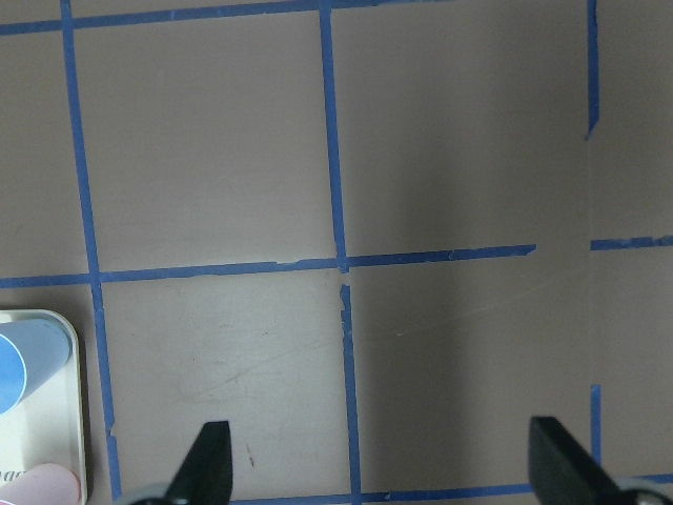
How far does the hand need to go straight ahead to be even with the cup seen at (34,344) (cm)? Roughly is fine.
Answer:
25 cm.
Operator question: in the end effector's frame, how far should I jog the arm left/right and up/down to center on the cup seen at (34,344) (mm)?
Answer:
274 mm to the left / 48 mm down.
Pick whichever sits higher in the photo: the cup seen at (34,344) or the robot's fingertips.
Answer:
The cup seen at (34,344).
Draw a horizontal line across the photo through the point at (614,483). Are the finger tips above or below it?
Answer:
Above.
